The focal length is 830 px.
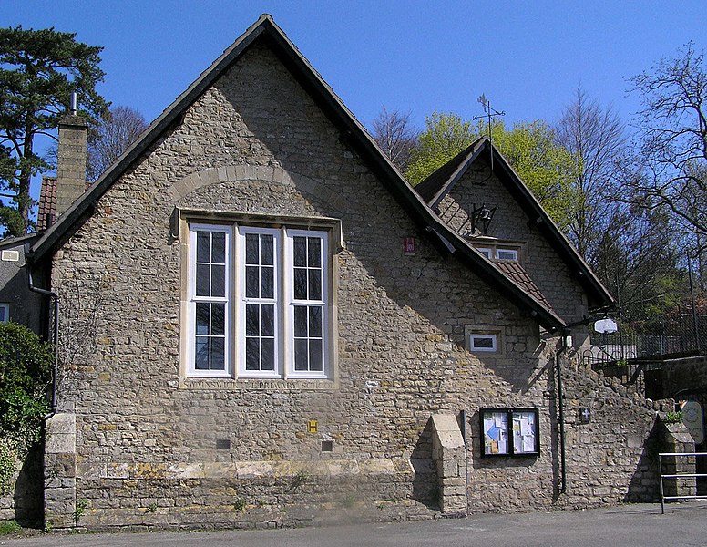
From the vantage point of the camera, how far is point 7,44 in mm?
33688

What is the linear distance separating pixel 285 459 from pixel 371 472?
1563 millimetres

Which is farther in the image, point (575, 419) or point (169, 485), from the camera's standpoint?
point (575, 419)

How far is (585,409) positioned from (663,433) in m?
1.81

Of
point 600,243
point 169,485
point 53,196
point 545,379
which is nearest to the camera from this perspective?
point 169,485

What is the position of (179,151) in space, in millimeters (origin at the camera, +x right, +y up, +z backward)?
(-3138, 2199, -14922)

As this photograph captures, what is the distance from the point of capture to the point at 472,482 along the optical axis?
1548 centimetres

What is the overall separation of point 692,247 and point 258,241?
1035 inches

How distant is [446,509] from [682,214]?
736 inches

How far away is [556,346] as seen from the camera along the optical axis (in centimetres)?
1644

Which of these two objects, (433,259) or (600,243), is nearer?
(433,259)

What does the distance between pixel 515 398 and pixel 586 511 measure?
2.49 m

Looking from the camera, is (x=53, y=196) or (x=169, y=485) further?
(x=53, y=196)

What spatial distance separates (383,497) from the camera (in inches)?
582

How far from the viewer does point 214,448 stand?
14.2 metres

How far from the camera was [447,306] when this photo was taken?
628 inches

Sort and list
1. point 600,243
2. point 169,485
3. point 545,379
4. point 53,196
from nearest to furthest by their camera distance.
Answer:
point 169,485 < point 545,379 < point 53,196 < point 600,243

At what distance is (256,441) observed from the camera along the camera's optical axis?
1444 centimetres

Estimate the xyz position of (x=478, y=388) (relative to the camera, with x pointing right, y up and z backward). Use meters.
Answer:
(2.40, -2.21, -15.83)

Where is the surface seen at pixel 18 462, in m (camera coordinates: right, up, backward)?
(-5.37, -3.03, -13.24)

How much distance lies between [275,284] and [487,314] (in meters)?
4.23

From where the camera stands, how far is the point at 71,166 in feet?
51.0

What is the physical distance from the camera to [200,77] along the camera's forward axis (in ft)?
48.6
